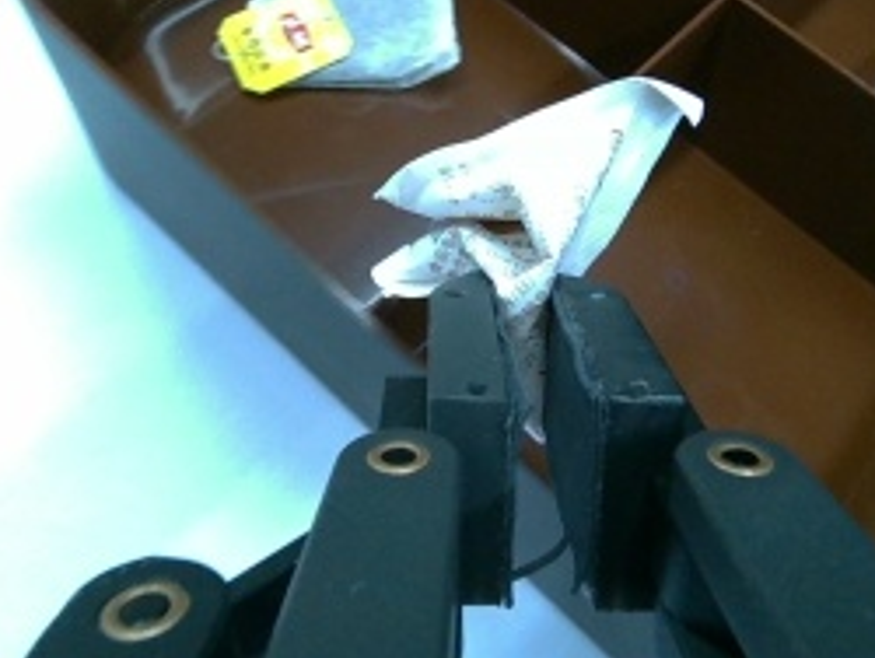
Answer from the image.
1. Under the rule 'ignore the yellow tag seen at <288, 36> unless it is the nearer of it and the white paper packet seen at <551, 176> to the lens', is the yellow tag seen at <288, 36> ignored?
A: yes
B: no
A
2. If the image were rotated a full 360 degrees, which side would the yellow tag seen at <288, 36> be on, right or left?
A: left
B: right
A
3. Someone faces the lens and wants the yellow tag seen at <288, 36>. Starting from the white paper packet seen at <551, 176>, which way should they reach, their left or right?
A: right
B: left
A
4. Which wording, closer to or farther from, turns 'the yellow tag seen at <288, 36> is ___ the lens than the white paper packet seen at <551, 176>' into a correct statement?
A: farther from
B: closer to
A
